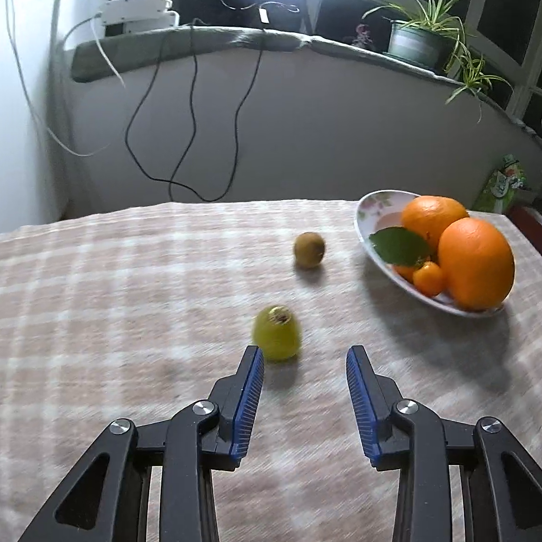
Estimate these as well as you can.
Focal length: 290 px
I'd like the distance from the camera to the white floral bowl at [379, 209].
[1] 171 centimeters
[2] 52 centimeters
[3] 29 centimeters
[4] 94 centimeters
[3]
Which lies at the greater depth: the green fruit at [276, 335] or the small brown fruit at [309, 249]?
[1] the small brown fruit
[2] the green fruit
[1]
How wide is the green fruit at [276, 335] from the gripper's point of view?
[1] 6 centimeters
[2] 11 centimeters
[3] 21 centimeters
[4] 3 centimeters
[4]
